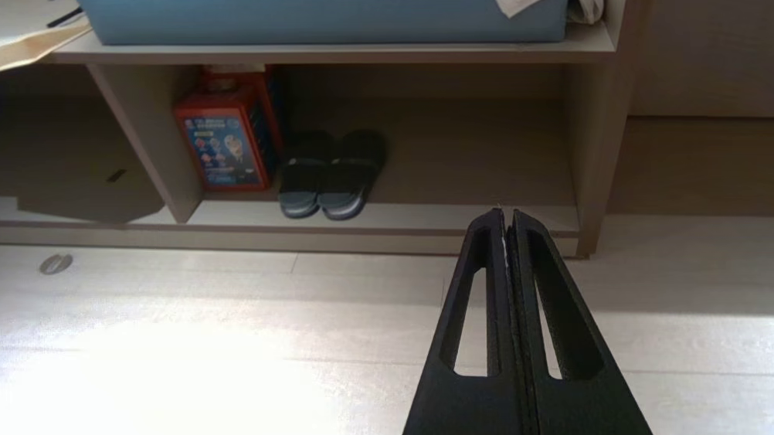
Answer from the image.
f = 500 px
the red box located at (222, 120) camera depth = 95cm.
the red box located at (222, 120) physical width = 16cm.
